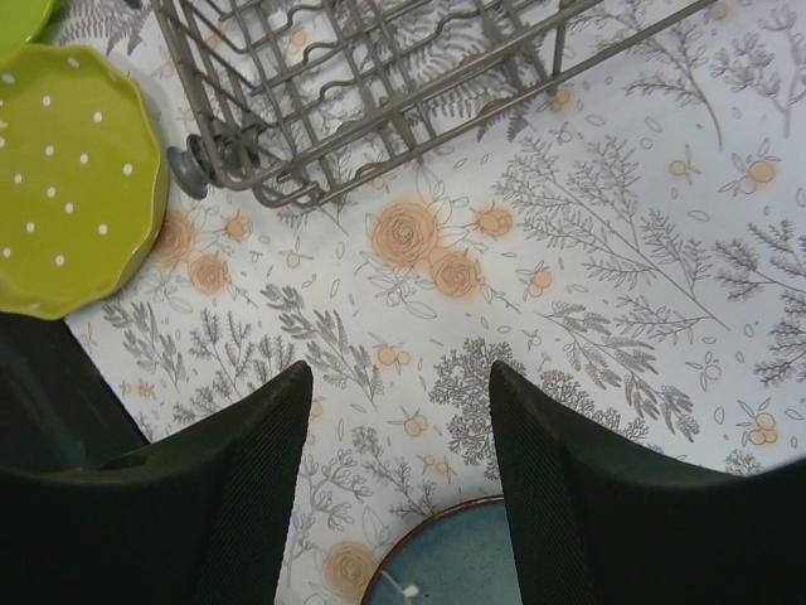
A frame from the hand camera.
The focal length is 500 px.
Operator: If the camera turned away from the lime green dotted plate at (x=82, y=167) by mistake, from which edge of the view would the lime green dotted plate at (x=82, y=167) leave, left or right?
Robot: Left
Operator: If the image were flipped top to bottom before planning, on which side, right or left, would the lime green dotted plate at (x=82, y=167) appear?
Robot: Left
